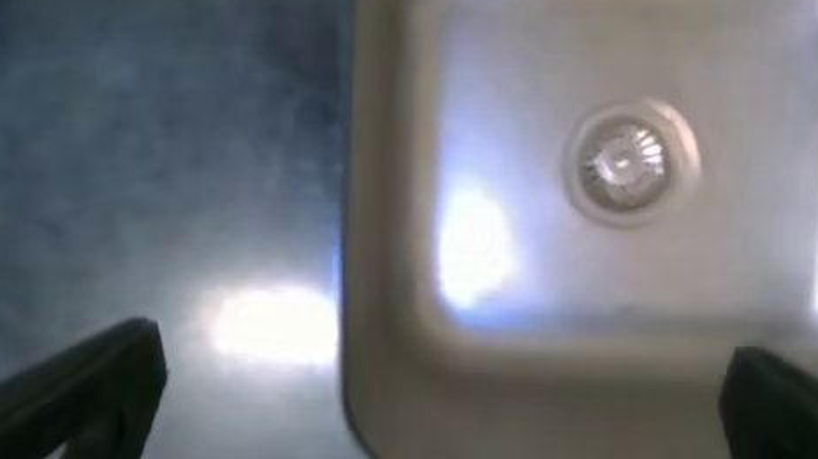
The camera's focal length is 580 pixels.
need width of the sink drain seen at (630, 159)
A rough figure will do. roughly 7 cm
